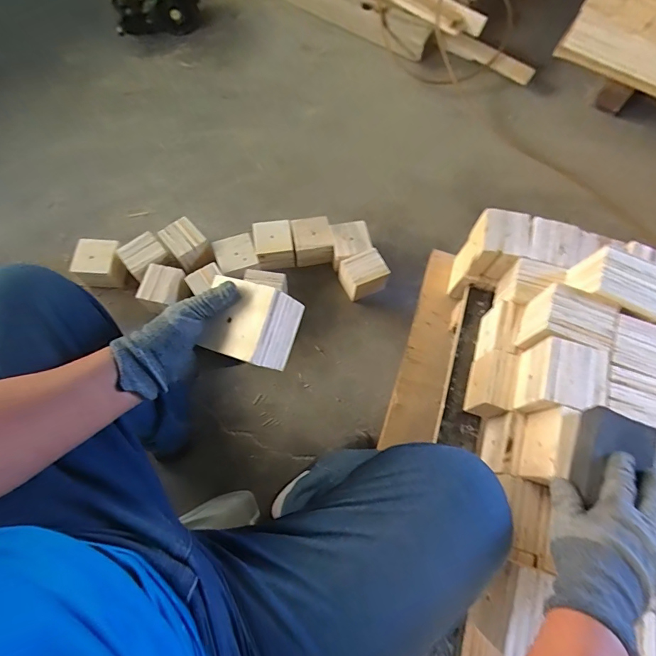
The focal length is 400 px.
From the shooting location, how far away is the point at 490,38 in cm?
145.3

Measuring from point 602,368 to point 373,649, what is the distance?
43.9 cm

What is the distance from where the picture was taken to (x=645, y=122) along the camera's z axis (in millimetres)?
1250

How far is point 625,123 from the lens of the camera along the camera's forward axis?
1274 millimetres

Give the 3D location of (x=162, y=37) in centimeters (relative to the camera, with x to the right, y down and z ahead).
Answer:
(-65.0, -114.3, 156.0)

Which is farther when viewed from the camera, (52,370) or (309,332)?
(309,332)

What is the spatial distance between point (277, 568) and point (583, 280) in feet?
1.900

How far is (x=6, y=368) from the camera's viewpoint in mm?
422

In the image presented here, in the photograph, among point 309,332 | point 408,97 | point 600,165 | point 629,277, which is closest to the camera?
point 629,277

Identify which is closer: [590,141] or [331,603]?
[331,603]

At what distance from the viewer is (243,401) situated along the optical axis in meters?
0.902

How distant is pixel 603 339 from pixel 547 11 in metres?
1.604

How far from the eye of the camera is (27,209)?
1.075 meters

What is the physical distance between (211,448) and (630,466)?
0.730 meters

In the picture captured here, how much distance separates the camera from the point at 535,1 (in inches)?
57.77

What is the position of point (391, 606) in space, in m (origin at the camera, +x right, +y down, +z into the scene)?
(0.062, 0.272, 0.387)

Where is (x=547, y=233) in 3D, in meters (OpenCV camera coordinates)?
(0.389, -0.168, 0.701)

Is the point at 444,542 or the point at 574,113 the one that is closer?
the point at 444,542

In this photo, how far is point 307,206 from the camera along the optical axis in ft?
3.911

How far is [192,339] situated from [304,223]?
0.620 meters

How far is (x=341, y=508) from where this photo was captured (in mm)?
445

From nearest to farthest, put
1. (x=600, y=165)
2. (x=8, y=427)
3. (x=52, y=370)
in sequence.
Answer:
1. (x=8, y=427)
2. (x=52, y=370)
3. (x=600, y=165)

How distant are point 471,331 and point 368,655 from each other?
21.00 inches
